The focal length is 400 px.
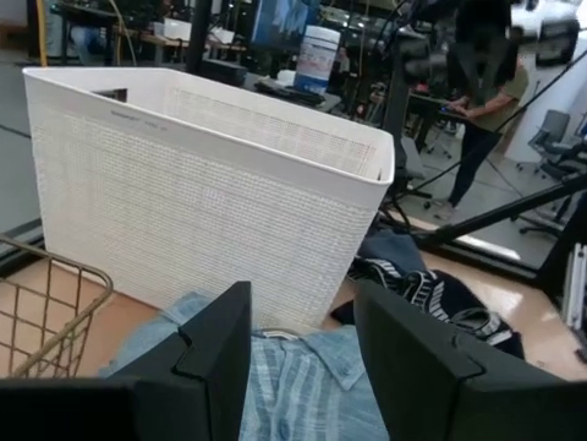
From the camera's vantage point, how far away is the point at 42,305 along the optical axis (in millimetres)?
390

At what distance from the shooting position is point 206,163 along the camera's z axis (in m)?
0.342

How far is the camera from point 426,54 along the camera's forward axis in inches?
19.93

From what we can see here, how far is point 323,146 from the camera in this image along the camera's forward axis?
0.597 m

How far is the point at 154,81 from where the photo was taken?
578 millimetres

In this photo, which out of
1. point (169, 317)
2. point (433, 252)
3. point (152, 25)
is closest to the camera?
point (169, 317)

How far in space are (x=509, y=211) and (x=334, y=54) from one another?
74.4 cm

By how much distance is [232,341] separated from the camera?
2.96 inches

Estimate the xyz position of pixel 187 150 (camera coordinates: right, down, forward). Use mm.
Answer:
(-93, -61, 340)

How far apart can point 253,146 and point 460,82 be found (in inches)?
11.68

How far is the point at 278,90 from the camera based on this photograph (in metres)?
1.211

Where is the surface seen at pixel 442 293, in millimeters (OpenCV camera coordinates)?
(203, 100, 559)

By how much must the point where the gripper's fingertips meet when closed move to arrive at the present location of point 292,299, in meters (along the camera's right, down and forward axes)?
(-0.003, 0.056, 0.272)

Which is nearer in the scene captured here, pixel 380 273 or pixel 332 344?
pixel 332 344

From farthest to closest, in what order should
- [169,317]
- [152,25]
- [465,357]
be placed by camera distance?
[152,25] > [169,317] > [465,357]

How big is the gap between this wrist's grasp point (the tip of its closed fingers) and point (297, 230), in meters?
0.240

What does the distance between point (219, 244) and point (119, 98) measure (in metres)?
0.283

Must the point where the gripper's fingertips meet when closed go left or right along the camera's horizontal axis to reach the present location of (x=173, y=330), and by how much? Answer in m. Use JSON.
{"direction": "left", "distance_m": 0.100}

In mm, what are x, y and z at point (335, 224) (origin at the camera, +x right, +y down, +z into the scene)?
(35, 4, 339)

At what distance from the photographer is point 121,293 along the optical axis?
1.452 ft

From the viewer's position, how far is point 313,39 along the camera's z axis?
4.085 feet

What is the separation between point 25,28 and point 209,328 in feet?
20.362

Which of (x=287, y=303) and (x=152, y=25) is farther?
(x=152, y=25)

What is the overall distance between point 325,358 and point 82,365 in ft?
0.724

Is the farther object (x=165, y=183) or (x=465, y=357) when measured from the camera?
(x=165, y=183)

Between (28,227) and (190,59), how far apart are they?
1379mm

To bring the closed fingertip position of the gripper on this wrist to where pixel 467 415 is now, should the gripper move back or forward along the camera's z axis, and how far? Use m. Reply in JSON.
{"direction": "back", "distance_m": 0.051}
